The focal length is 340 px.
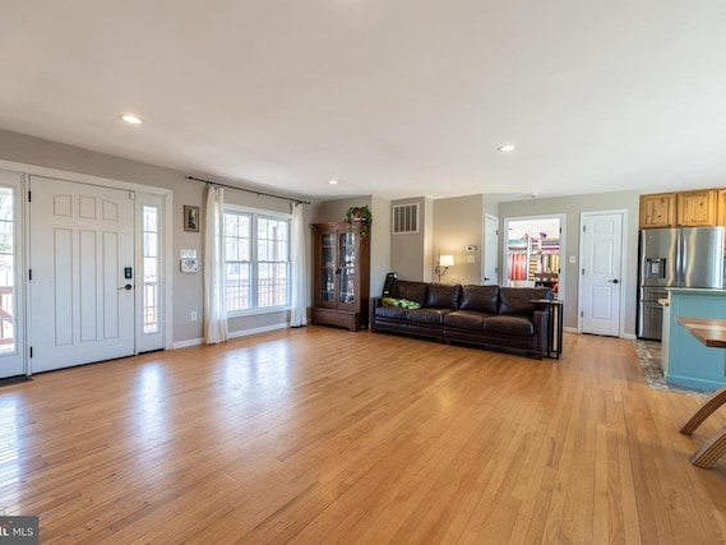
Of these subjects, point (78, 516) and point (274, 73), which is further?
point (274, 73)

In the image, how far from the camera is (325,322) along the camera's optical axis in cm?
630

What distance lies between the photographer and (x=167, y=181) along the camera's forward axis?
4.44 meters

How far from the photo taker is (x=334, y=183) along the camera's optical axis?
5163 mm

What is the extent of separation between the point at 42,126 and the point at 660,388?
621cm

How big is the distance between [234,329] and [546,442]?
441 centimetres

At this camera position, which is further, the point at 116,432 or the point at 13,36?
the point at 116,432

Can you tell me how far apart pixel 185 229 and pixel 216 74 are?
293 centimetres

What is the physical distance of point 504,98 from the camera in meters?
2.49

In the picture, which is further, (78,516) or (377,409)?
(377,409)

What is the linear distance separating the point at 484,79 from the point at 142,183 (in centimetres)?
401

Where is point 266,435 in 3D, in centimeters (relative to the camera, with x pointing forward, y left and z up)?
(231, 66, -110)

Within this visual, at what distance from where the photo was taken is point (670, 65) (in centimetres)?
206

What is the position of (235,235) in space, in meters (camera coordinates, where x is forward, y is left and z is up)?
(5.33, 1.99, 0.58)

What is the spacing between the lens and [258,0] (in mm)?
1586

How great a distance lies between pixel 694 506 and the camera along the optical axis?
5.53 feet

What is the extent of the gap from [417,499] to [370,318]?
4152mm

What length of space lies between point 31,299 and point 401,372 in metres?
3.86

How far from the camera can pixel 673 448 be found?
2.21m

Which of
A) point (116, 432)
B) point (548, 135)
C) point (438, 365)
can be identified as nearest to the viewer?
point (116, 432)

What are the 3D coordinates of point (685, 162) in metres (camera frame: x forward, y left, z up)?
(4.00, -3.70, 1.26)

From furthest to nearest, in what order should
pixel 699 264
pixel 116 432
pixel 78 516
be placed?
pixel 699 264, pixel 116 432, pixel 78 516

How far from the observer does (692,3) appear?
1.58 meters
